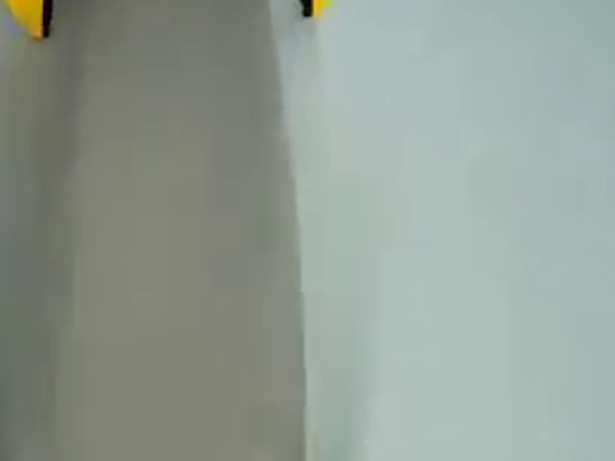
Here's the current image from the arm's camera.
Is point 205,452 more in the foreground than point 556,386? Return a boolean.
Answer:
true
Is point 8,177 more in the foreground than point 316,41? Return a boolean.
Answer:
true
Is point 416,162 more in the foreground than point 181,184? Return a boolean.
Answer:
false
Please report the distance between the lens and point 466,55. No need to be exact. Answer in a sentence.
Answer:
The camera is separated from point 466,55 by 187 millimeters.
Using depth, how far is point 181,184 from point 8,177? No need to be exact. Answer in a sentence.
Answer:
The distance separating point 181,184 and point 8,177 is roughly 59 millimeters.
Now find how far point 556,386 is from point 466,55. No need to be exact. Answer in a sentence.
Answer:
The Euclidean distance from point 466,55 to point 556,386 measures 124 millimeters.
